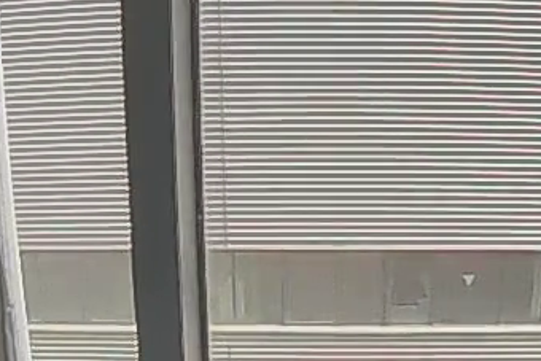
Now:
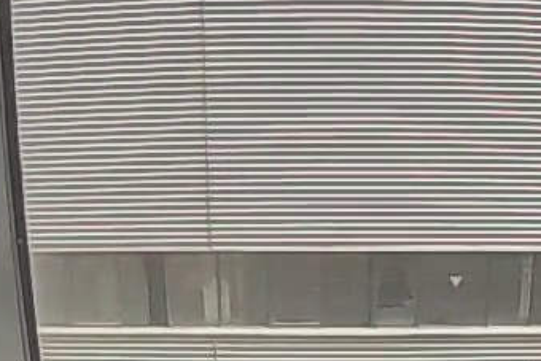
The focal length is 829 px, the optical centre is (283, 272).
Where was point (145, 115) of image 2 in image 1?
[326, 103]
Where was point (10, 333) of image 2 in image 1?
[192, 301]
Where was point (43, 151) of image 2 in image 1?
[230, 134]
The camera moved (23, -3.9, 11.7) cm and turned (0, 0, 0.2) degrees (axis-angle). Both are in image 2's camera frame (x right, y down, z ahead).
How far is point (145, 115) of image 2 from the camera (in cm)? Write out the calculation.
Match in image 1: (326, 103)
Lens distortion: small
Corrected for the turn = (326, 103) rotated by (0, 0, -0.2) degrees = (325, 103)
Disparity in x = 325 - 145 = 180 px
Pixels from centre = 325 - 283 = 42 px
Depth = (focal length · move right - pixels from centre · move ahead) / disparity = (829 · 23 - 42 · 11.7) / 180 = (19067 - 491.4) / 180 = 18575.6 / 180 = 103.2 cm
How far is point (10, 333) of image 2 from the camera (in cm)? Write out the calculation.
Match in image 1: (192, 301)
Lens distortion: too large to triangulate
Depth by eye ≈ 106.6 cm
